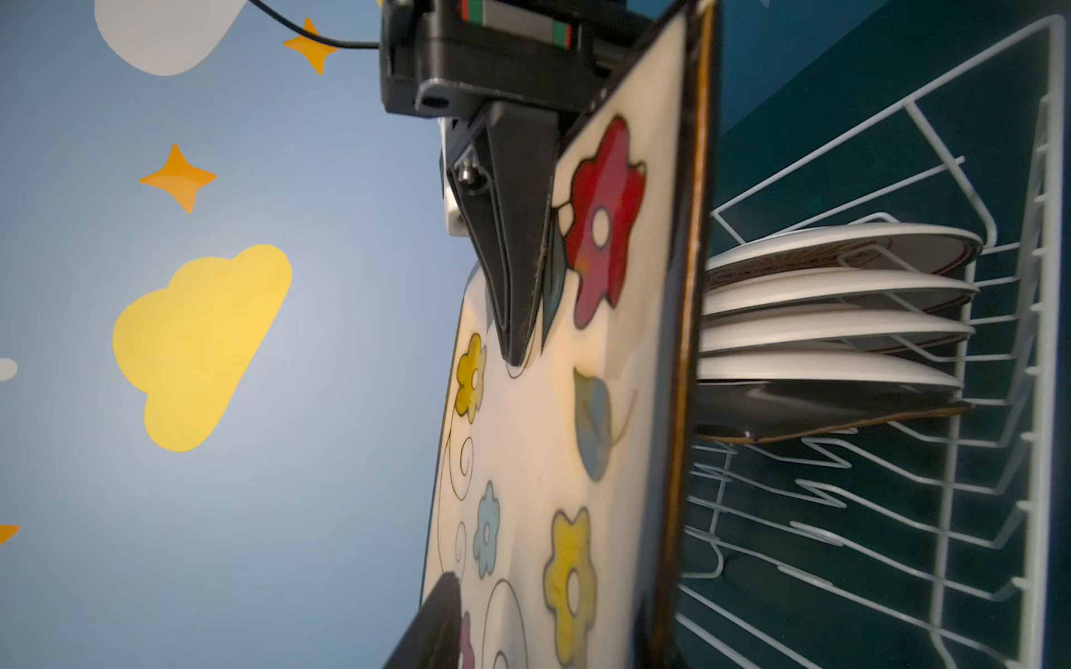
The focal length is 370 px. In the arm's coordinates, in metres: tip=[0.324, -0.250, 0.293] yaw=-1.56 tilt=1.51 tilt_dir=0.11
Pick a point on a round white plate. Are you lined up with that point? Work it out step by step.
Round white plate: at (935, 249)
Going straight down, the gripper lands at: (529, 592)
Offset right in the image ≈ 0.148 m
Offset up in the image ≈ 0.163 m
Image right, in the arm's axes = (cos(yaw), sin(yaw)) = (cos(-1.56), sin(-1.56)) = (0.011, -1.000)
Image up, in the arm's axes = (-sin(yaw), cos(yaw)) = (1.000, 0.011)
Move = offset right · image right + offset up · image up = 0.148 · (0.011, -1.000) + 0.163 · (1.000, 0.011) = (0.165, -0.146) m
Goal = tip + move = (0.324, -0.250) + (0.165, -0.146) = (0.489, -0.396) m
Length of the move = √(0.165² + (-0.146)²) = 0.220 m
Lined up (within 0.02 m)? 0.220 ≥ 0.02, so no
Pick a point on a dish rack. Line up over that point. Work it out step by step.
Dish rack: at (864, 549)
Going straight down, the gripper lands at: (529, 592)
Offset right in the image ≈ 0.000 m
Offset up in the image ≈ 0.097 m
Image right, in the arm's axes = (cos(yaw), sin(yaw)) = (cos(-1.56), sin(-1.56)) = (0.011, -1.000)
Image up, in the arm's axes = (-sin(yaw), cos(yaw)) = (1.000, 0.011)
Move = offset right · image right + offset up · image up = 0.000 · (0.011, -1.000) + 0.097 · (1.000, 0.011) = (0.097, 0.001) m
Goal = tip + move = (0.324, -0.250) + (0.097, 0.001) = (0.421, -0.249) m
Length of the move = √(0.097² + 0.001²) = 0.097 m
Lined up before moving (within 0.02 m)? 0.097 ≥ 0.02, so no
